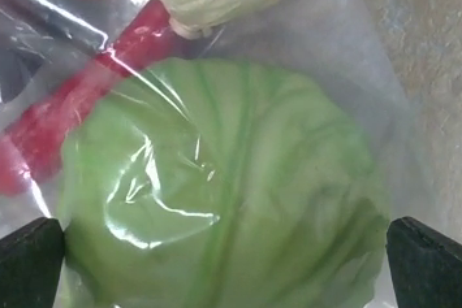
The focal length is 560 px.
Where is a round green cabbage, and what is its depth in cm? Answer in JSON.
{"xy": [225, 194], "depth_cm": 13.3}
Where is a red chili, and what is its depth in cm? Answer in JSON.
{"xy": [18, 161], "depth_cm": 21.6}
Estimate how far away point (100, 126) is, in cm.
14.1
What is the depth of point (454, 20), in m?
0.18
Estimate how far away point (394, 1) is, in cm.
18.4
